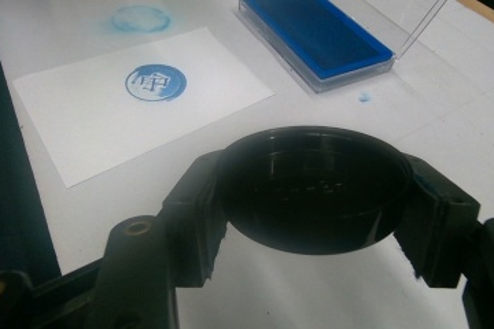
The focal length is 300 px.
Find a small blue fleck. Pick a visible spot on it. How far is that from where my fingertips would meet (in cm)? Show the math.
Where the fingertips would meet: at (305, 181), depth ~ 11.2 cm
Small blue fleck: at (136, 18), depth ~ 26.6 cm
Ahead = object depth - fingertip depth = 26.6 - 11.2 = 15.4 cm
Right of the fingertips ~ -14.0 cm
Down from the fingertips ~ -13.8 cm
Straight-line distance = sqrt(ahead**2 + right**2 + down**2) = sqrt(15.4**2 + (-14.0)**2 + (-13.8)**2) = 25.0 cm
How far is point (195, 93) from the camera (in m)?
0.22
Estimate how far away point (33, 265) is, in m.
0.14
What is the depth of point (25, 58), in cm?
21.7
